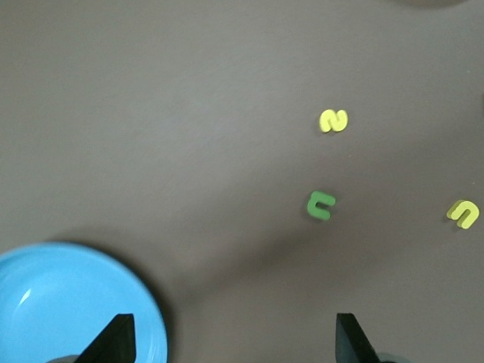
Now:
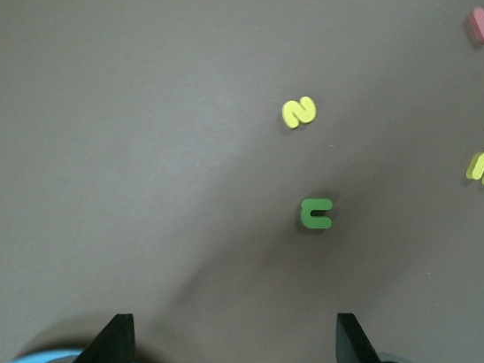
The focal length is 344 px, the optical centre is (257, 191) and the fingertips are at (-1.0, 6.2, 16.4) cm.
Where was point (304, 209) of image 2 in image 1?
[312, 199]
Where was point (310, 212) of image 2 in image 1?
[315, 203]
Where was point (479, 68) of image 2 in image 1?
out of view
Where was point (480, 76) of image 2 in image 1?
[482, 140]
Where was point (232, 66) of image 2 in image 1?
[292, 67]
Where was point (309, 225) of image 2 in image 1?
[311, 213]
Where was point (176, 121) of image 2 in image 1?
[233, 96]
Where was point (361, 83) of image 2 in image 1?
[389, 114]
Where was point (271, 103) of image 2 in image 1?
[313, 106]
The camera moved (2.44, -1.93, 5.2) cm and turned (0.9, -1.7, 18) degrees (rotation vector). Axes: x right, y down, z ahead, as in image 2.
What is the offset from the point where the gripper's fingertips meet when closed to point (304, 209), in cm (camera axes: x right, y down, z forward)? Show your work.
Same point in image 1: (312, 199)
Lens distortion: small
Without the rotation = (312, 199) rotated by (-0.9, 1.7, -18) degrees = (323, 185)
Shift in y = 185 − 209 = -24 px
Pixels from centre = 185 − 191 = -6 px
Depth = (focal length × move down − pixels from centre × move ahead) ÷ shift = (344 × (-1.93) − (-6) × 5.2) ÷ (-24) = (-663.92 − (-31.2)) ÷ (-24) = -632.72 ÷ (-24) = 26.4 cm
Right of the camera = (x − centre x) × depth ÷ focal length = (304 − 257) × 26.4 ÷ 344 = 3.6 cm
Down from the camera = (y − centre y) × depth ÷ focal length = (209 − 191) × 26.4 ÷ 344 = 1.4 cm
Offset = (right, down, depth) − fingertips = (3.6, 1.4, 26.4) − (-1.0, 6.2, 16.4) = (4.6, -4.8, 10.0) cm
Between the fingers? no
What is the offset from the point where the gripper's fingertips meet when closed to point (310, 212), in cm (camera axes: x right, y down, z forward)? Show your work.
Same point in image 1: (315, 203)
Lens distortion: small
Without the rotation = (315, 203) rotated by (-0.9, 1.7, -18) degrees = (327, 188)
Shift in y = 188 − 212 = -24 px
Pixels from centre = 188 − 191 = -3 px
Depth = (focal length × move down − pixels from centre × move ahead) ÷ shift = (344 × (-1.93) − (-3) × 5.2) ÷ (-24) = (-663.92 − (-15.6)) ÷ (-24) = -648.32 ÷ (-24) = 27.0 cm
Right of the camera = (x − centre x) × depth ÷ focal length = (310 − 257) × 27.0 ÷ 344 = 4.2 cm
Down from the camera = (y − centre y) × depth ÷ focal length = (212 − 191) × 27.0 ÷ 344 = 1.6 cm
Offset = (right, down, depth) − fingertips = (4.2, 1.6, 27.0) − (-1.0, 6.2, 16.4) = (5.2, -4.6, 10.6) cm
Between the fingers? no
